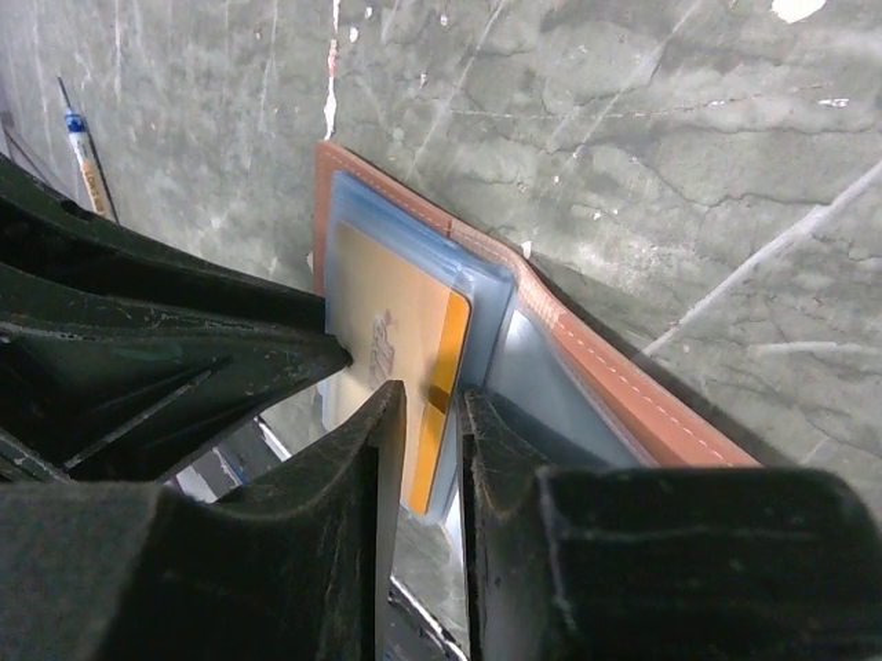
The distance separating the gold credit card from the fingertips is 2.4 cm.
